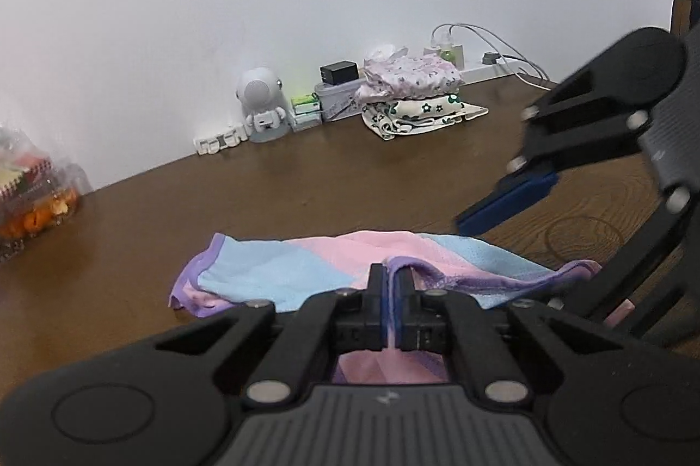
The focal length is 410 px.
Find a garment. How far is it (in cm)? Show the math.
Pixel: (409, 117)
Edges: (365, 123), (486, 108)
Size in pixels = √((486 - 365)² + (123 - 108)²) = 122 px
Actual size ≈ 20.6 cm
Depth = focal length · actual size / size in pixels = 410 · 20.6 / 122 = 69.2 cm
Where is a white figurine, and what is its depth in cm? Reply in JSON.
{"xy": [260, 95], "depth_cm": 69.7}
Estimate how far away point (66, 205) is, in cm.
58.5
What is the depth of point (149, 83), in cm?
66.3
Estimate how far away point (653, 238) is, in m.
0.130
